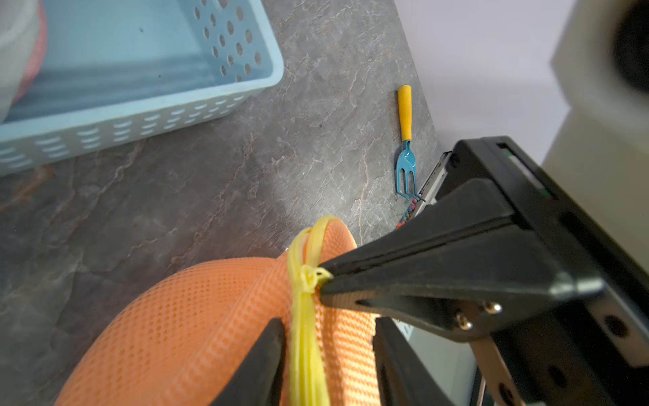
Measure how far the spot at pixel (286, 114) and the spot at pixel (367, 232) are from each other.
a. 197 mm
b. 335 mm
a

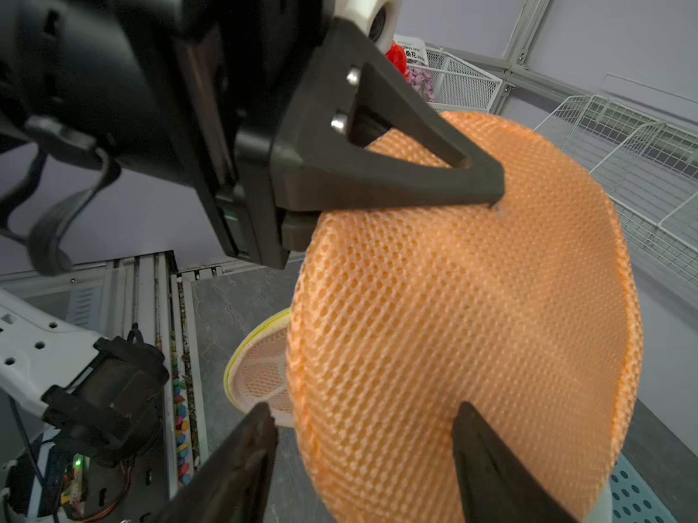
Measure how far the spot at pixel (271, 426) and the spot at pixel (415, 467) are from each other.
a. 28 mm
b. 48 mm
b

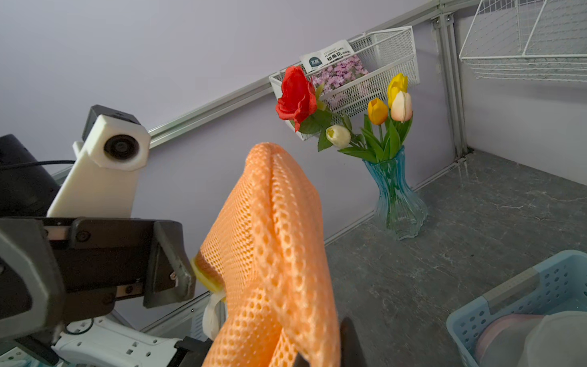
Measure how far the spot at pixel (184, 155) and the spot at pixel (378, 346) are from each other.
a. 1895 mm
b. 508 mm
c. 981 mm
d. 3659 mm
b

